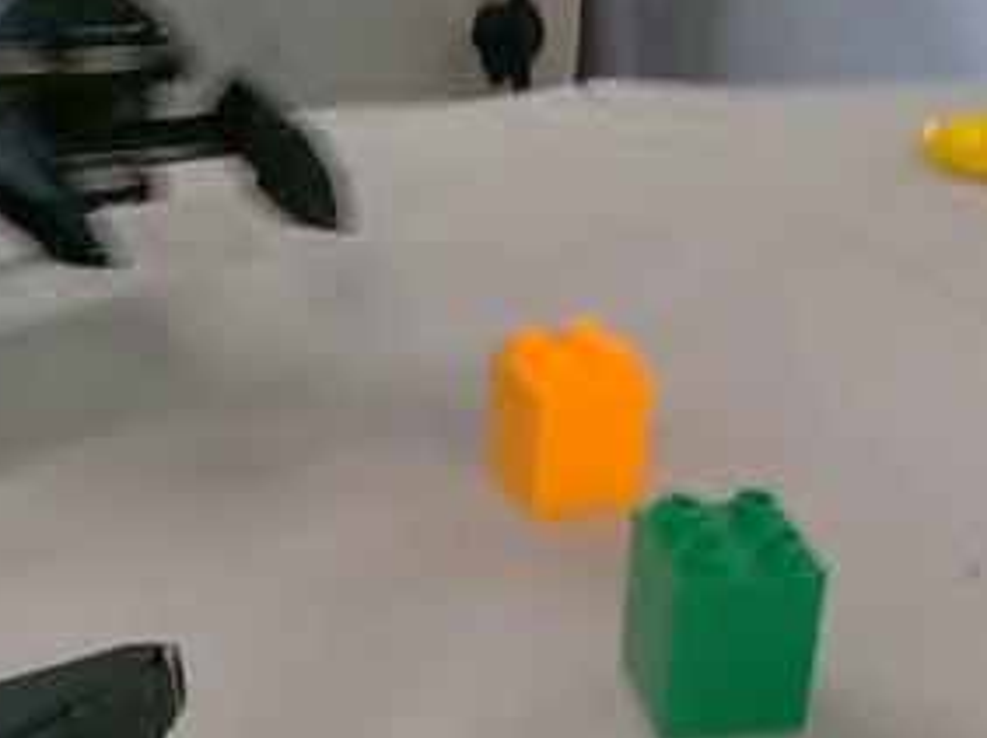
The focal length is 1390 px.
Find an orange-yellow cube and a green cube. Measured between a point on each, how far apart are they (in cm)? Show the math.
Orange-yellow cube: at (572, 386), depth ≈ 33.3 cm
Green cube: at (729, 585), depth ≈ 26.1 cm
Gap across the image ≈ 5.6 cm
Depth gap = 33.3 - 26.1 = 7.2 cm
Straight-line distance = √(gap across the image² + depth gap²) = √(5.6² + 7.2²) = 9.1 cm
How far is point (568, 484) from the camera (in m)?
0.350
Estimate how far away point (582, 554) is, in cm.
34.1
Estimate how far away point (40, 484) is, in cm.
35.6
